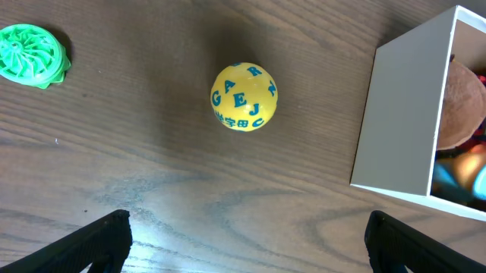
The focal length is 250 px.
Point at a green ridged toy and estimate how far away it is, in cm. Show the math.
Pixel: (34, 61)
Edges: (35, 26), (35, 86)
Apparent size = 86 − 26 = 60 px
Physical size ≈ 5.2 cm
Depth = focal length × physical size ÷ apparent size = 250 × 5.2 ÷ 60 = 21.7 cm
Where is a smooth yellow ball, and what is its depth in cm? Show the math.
Pixel: (244, 91)
Edges: (210, 97), (277, 97)
Apparent size = 277 − 210 = 67 px
Physical size ≈ 6.1 cm
Depth = focal length × physical size ÷ apparent size = 250 × 6.1 ÷ 67 = 22.8 cm
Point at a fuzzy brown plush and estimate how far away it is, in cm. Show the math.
Pixel: (465, 94)
Edges: (459, 145), (470, 69)
Apparent size = √((470 − 459)² + (145 − 69)²) = 77 px
Physical size ≈ 8.0 cm
Depth = focal length × physical size ÷ apparent size = 250 × 8.0 ÷ 77 = 26.0 cm
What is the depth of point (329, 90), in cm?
30.8
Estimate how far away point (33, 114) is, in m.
0.227
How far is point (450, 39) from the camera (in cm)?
22.6
